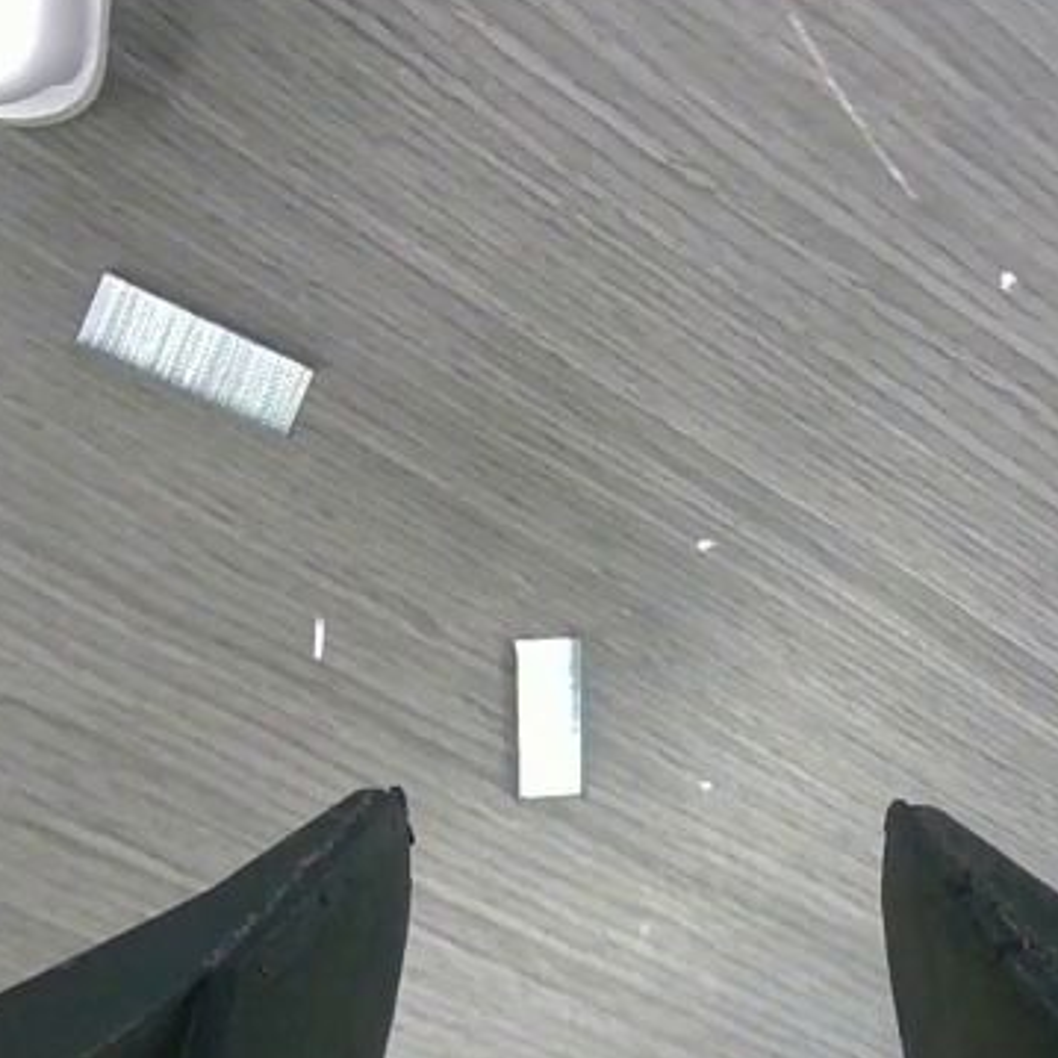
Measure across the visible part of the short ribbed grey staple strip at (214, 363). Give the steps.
Actual size ≈ 3.4 cm
Edges: (91, 307), (297, 401)
Size in the image = sqrt((297 - 91)^2 + (401 - 307)^2) = 226 px
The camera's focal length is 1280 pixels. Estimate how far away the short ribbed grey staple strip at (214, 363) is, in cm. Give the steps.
Distance = focal length * actual size / size in the image = 1280 * 3.4 / 226 = 19.3 cm
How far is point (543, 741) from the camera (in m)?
0.23
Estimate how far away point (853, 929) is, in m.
0.26
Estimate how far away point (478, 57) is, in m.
0.20
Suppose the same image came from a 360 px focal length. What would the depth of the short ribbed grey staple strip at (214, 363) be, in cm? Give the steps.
Distance = focal length * actual size / size in the image = 360 * 3.4 / 226 = 5.4 cm
